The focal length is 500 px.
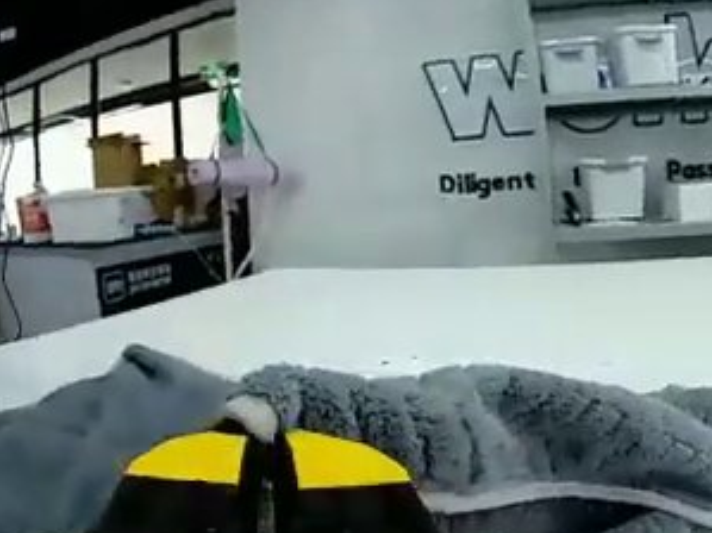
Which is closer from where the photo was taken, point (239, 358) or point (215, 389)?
point (215, 389)

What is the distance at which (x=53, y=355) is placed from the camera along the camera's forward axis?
0.541 metres

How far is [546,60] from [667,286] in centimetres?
178.7

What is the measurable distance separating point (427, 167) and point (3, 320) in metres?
2.574

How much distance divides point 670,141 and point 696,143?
7.41 inches

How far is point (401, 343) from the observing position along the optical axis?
0.600 meters

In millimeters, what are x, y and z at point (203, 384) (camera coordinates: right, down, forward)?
(-136, 112, 441)

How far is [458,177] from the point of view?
2.901m

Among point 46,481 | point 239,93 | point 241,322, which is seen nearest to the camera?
point 46,481

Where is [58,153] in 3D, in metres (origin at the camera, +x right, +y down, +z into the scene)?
(-3.009, -1.092, 4.362)

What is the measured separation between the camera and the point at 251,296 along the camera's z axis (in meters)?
0.923

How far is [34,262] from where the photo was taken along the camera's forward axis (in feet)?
6.787

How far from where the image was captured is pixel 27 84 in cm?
436.9

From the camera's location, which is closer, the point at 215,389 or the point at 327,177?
the point at 215,389

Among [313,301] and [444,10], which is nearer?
[313,301]

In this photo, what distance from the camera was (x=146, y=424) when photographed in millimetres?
338

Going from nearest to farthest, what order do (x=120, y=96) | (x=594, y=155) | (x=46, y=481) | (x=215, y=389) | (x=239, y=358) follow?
1. (x=46, y=481)
2. (x=215, y=389)
3. (x=239, y=358)
4. (x=594, y=155)
5. (x=120, y=96)

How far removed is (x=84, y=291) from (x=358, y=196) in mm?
1659

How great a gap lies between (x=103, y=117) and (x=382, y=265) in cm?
309.6

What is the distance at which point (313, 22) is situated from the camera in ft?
9.352

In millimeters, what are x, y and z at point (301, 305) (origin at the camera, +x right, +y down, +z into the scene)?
(-89, 66, 827)

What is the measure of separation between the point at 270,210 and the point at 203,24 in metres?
1.902

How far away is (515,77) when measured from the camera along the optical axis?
8.977 ft
